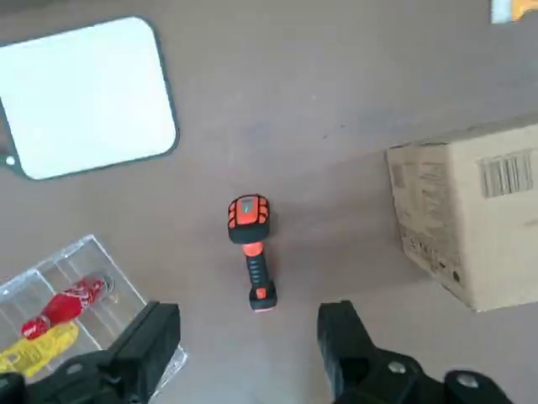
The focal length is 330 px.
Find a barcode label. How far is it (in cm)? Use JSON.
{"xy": [507, 174], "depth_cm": 35.2}
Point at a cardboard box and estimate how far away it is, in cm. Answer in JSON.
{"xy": [466, 185], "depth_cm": 35.7}
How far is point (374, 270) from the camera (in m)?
0.615
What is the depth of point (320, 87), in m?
0.569
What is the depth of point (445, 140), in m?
0.404
